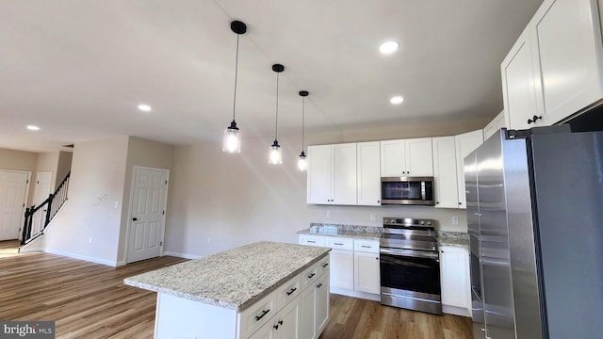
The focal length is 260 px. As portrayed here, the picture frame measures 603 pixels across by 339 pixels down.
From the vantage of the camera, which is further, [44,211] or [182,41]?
[44,211]

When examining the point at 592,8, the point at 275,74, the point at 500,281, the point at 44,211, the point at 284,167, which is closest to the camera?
the point at 592,8

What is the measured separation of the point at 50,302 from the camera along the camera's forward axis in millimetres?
3389

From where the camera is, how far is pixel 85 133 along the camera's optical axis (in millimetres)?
5180

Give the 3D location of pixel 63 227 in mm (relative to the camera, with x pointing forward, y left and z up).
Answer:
(5953, 5465, -1331)

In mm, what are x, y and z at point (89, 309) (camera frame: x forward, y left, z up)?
(3229, 2647, -1743)

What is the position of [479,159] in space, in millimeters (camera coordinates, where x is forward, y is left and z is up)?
(1663, -1140, 63)

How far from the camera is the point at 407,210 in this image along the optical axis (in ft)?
13.1

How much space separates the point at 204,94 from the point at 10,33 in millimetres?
1559

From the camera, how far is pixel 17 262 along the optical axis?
521cm

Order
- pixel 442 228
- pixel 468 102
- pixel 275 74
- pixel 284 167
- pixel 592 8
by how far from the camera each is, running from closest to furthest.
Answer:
1. pixel 592 8
2. pixel 275 74
3. pixel 468 102
4. pixel 442 228
5. pixel 284 167

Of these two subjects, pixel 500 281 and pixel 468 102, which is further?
pixel 468 102

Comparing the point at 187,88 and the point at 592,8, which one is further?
the point at 187,88

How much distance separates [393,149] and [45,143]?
8.02 m

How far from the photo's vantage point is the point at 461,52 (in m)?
2.14

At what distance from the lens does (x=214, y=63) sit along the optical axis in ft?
7.81

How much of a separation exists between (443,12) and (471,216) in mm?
1465

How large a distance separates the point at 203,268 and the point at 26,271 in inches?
200

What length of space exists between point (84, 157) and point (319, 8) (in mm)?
6664

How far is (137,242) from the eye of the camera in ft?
18.1

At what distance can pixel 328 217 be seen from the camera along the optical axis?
14.9 ft

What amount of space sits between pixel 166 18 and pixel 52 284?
4677mm

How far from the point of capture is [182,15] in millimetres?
1756
